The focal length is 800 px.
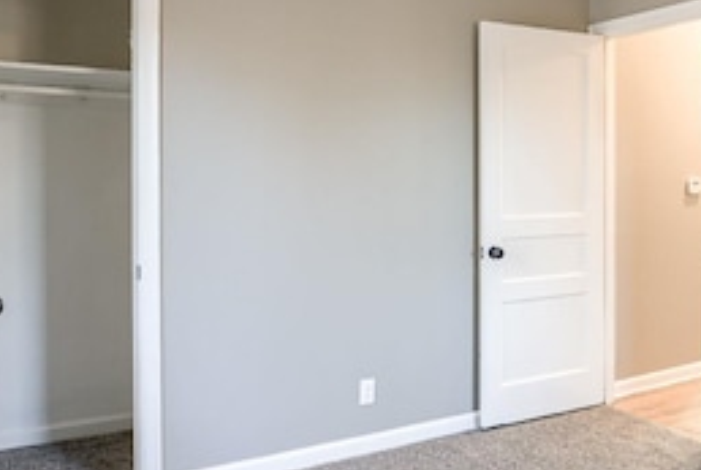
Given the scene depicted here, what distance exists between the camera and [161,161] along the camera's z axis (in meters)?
3.30

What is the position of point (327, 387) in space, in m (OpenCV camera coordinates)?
(-0.08, 0.67, 3.64)

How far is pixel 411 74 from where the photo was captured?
148 inches

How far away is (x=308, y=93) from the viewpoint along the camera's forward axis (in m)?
3.54

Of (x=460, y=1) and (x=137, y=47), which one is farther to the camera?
(x=460, y=1)

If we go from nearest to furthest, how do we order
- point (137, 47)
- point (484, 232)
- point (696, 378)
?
1. point (137, 47)
2. point (484, 232)
3. point (696, 378)

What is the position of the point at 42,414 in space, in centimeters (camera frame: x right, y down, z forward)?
(-144, 86, 423)

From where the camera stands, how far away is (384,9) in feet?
12.1

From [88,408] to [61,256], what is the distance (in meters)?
0.77

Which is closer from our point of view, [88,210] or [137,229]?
[137,229]

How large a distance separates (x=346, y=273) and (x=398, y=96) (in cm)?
85

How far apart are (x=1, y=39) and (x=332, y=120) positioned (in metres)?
1.60

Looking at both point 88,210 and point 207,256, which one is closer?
point 207,256

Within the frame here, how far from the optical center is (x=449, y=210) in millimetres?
3864

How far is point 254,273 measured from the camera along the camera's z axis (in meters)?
3.49

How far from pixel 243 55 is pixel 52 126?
1.24 m

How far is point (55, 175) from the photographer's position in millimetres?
4195

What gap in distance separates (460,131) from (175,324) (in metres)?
1.58

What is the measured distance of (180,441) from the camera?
3388 mm

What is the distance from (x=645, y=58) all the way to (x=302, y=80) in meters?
2.15

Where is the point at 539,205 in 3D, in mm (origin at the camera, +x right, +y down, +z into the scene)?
(982, -156, 3985)

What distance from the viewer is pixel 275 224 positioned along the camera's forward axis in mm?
3515

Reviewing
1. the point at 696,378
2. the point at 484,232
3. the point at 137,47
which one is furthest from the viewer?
the point at 696,378
